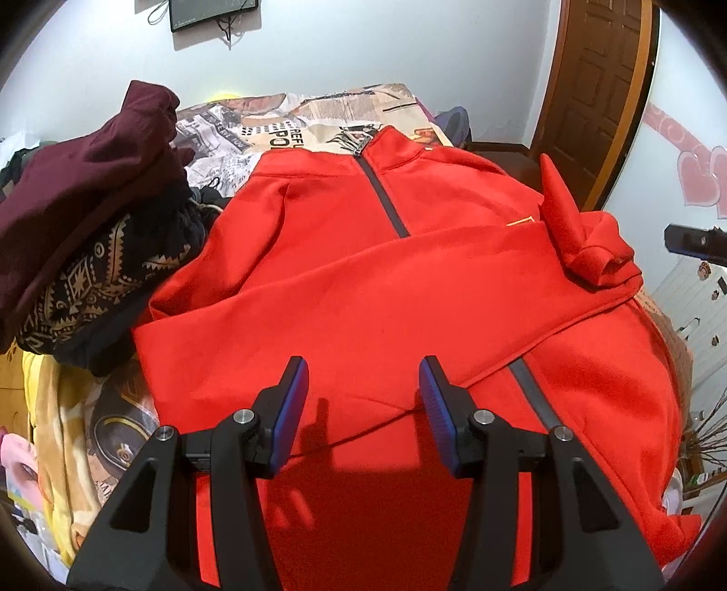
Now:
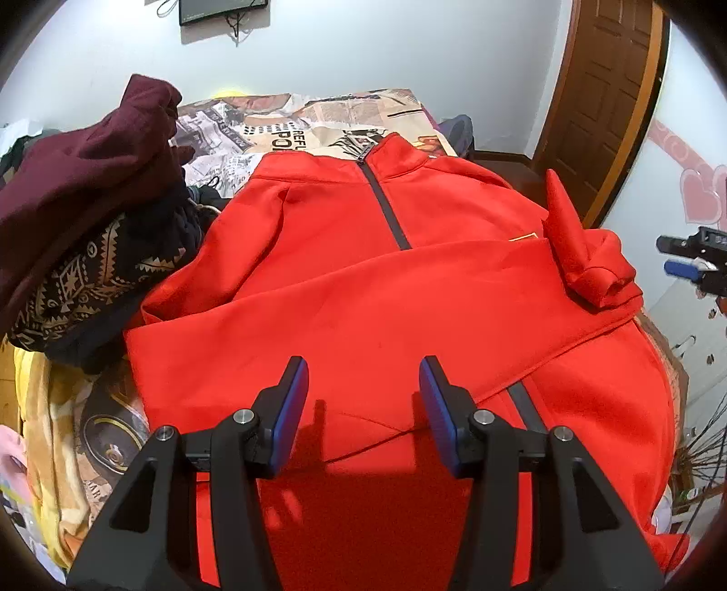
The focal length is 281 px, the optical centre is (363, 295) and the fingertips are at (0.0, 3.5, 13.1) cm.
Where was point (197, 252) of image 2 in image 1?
[201, 249]
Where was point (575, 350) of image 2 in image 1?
[575, 327]
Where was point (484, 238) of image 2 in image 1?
[481, 224]
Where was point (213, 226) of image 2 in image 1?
[216, 223]
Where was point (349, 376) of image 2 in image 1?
[353, 360]
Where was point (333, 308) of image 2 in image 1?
[335, 296]
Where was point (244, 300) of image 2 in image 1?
[249, 292]
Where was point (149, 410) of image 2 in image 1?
[159, 405]
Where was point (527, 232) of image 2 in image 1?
[524, 217]
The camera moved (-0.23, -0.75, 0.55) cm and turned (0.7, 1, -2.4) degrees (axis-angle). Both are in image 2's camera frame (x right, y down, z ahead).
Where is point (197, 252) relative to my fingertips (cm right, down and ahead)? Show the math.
Match in image 1: (201, 249)
Lens distortion: too large to triangulate
Depth: about 21.0 cm
Right of the camera: about -14.4 cm
Down from the camera: about -3.7 cm
Offset = (right, down, depth) - fingertips = (-14.4, -3.7, 21.0) - (0.0, 3.5, 13.1) = (-14.4, -7.2, 7.9) cm
Between the fingers? no
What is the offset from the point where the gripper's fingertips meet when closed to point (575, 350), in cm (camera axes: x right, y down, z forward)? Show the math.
Match in image 1: (575, 327)
Lens distortion: too large to triangulate
Depth: about 15.1 cm
Right of the camera: about 14.7 cm
Down from the camera: about 3.8 cm
Offset = (right, down, depth) - fingertips = (14.7, 3.8, 15.1) - (0.0, 3.5, 13.1) = (14.7, 0.3, 2.0) cm
Between the fingers? no
